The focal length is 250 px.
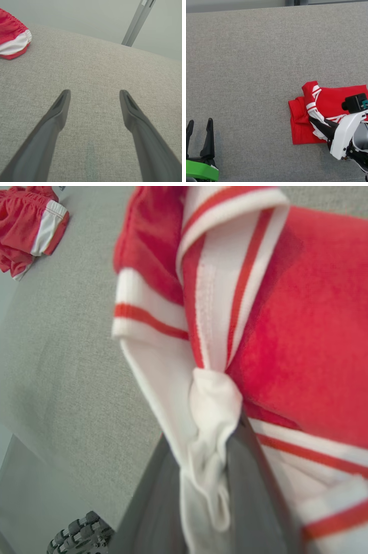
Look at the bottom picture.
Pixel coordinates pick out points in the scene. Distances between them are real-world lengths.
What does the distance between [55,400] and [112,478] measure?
4.59 inches

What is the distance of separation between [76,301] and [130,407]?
0.509 ft

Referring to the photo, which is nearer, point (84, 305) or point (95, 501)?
point (95, 501)

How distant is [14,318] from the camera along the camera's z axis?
0.398 m

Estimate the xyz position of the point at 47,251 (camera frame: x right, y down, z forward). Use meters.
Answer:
(-0.197, -0.172, 0.369)

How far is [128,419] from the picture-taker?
0.195 m

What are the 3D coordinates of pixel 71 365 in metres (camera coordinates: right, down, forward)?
(-0.112, -0.004, 0.258)

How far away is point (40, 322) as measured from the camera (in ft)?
1.076

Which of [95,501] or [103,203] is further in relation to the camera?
[103,203]

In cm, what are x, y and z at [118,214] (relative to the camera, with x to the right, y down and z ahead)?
(-7.3, -17.5, 28.4)

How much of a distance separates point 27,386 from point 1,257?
284 millimetres

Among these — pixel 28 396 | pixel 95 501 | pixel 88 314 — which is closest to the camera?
pixel 95 501

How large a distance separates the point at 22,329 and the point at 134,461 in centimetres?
28.5

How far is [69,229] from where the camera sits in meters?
0.362

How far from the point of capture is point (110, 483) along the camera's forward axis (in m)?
0.199

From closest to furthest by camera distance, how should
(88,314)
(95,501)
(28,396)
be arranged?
(95,501)
(88,314)
(28,396)

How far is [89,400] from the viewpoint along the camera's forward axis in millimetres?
230

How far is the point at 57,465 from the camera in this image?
0.832ft

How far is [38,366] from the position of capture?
0.303 meters

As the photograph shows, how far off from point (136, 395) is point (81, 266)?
0.195 metres

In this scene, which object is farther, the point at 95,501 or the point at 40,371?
the point at 40,371

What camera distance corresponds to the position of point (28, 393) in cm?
30.8

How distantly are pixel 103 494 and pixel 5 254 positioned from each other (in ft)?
1.280
